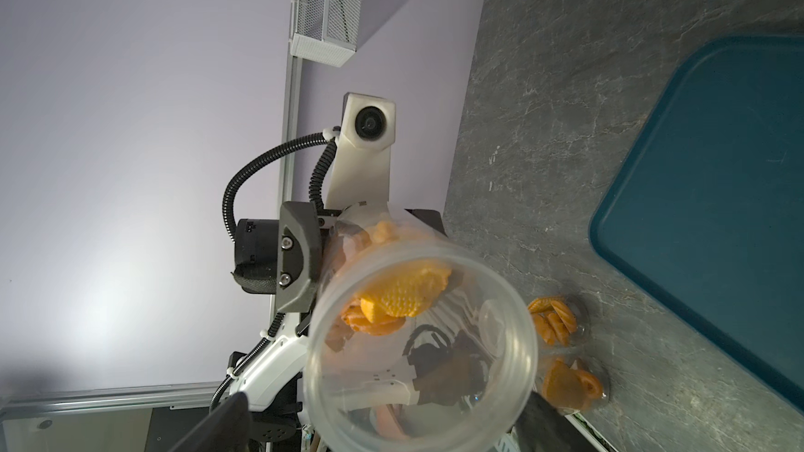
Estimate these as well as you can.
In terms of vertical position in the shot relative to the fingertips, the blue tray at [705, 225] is further up.
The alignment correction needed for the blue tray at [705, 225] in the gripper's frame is 11.7 in right and 1.2 in down.
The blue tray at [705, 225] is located 14.2 in from the end effector's fingertips.
